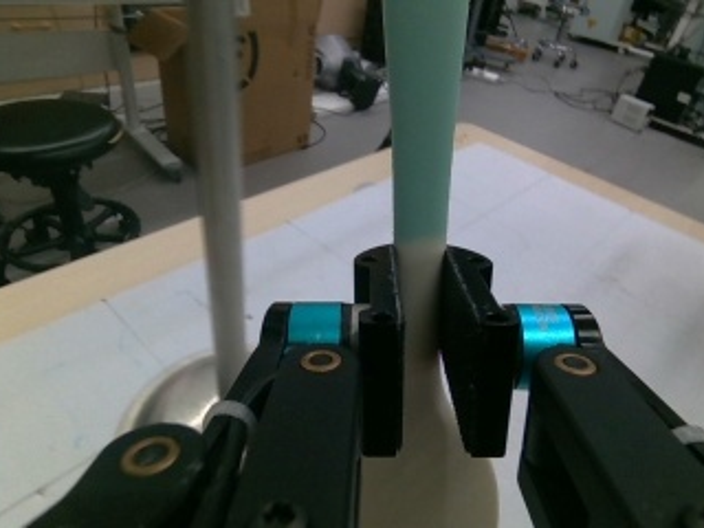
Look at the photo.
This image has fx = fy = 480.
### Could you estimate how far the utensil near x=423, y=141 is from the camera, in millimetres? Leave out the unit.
85

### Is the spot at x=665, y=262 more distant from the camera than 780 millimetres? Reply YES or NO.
NO.

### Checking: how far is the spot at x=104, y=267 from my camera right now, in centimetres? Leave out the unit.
44.7

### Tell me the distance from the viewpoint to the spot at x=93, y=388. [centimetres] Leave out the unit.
34.1

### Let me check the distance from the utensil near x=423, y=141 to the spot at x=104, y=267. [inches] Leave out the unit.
17.1

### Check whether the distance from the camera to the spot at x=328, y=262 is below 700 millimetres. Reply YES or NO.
YES.

